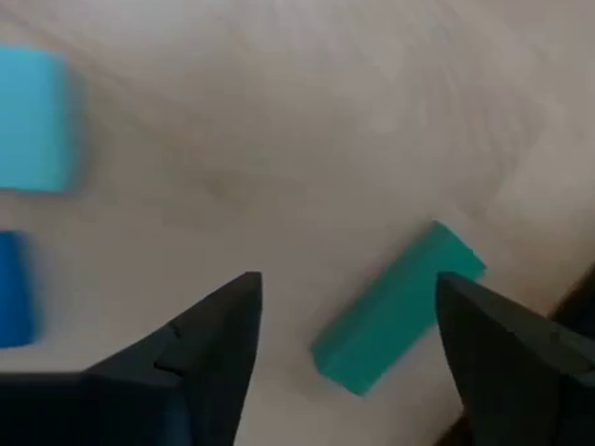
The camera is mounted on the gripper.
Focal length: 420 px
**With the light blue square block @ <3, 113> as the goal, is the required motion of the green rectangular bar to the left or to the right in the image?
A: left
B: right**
A: left

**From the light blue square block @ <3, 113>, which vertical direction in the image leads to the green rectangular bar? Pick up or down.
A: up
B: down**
B: down

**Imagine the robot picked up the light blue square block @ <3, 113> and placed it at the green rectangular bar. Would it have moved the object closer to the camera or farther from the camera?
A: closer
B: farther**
B: farther

